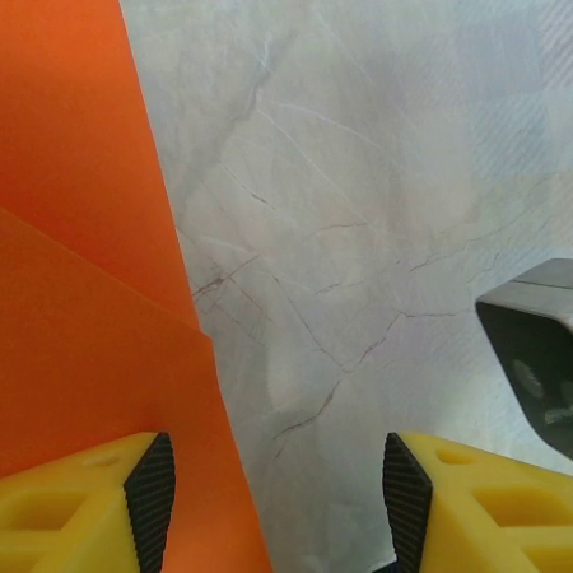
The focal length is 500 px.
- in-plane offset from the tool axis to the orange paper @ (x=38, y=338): 38 millimeters left, 28 millimeters up
